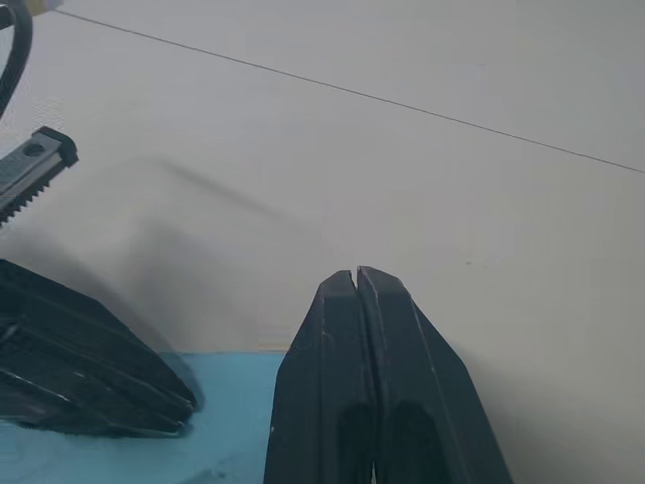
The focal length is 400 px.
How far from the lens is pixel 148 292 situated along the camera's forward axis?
0.140m

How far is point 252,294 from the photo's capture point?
0.131 m

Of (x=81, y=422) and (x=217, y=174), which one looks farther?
(x=217, y=174)

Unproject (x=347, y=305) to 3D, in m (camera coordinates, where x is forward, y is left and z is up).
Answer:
(0.074, -0.004, -0.012)

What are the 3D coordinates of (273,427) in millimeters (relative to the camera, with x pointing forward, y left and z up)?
(58, 7, -28)

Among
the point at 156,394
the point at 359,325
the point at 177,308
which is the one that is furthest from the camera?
the point at 177,308

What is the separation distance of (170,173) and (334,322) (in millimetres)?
145

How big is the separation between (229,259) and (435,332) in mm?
94

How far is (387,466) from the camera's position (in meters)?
0.060

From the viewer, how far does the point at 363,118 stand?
194mm

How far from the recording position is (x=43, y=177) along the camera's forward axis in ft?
0.373

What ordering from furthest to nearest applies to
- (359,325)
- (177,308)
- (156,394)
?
(177,308) > (156,394) > (359,325)

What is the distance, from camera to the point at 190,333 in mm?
123

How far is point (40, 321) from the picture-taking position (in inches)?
3.66

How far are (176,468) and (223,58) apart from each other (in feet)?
0.828

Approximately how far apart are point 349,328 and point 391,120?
5.65 inches

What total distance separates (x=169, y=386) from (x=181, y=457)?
0.017m

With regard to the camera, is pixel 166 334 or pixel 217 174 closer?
pixel 166 334

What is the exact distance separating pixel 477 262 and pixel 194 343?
0.093m

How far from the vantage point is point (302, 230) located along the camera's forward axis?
149 millimetres

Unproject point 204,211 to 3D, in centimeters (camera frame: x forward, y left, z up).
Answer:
(16.6, 5.1, 1.2)

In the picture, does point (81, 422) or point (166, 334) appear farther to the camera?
point (166, 334)

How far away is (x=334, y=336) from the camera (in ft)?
0.221
